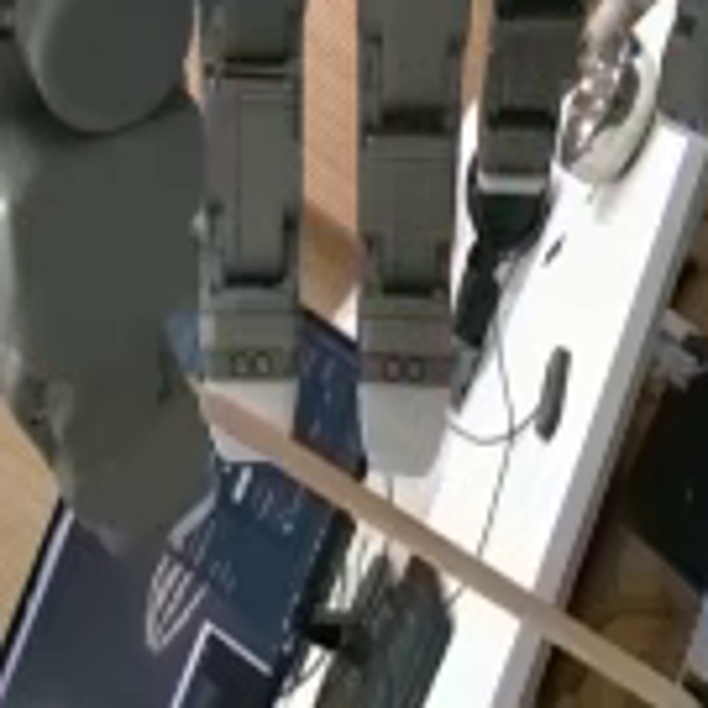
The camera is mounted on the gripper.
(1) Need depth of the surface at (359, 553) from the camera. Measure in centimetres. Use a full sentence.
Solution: The surface at (359, 553) lies at roughly 108.2 cm from the camera.
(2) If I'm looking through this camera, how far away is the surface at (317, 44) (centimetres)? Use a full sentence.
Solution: The image puts the surface at (317, 44) at a depth of 247.1 cm.
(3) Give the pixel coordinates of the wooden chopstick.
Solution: (500, 590)
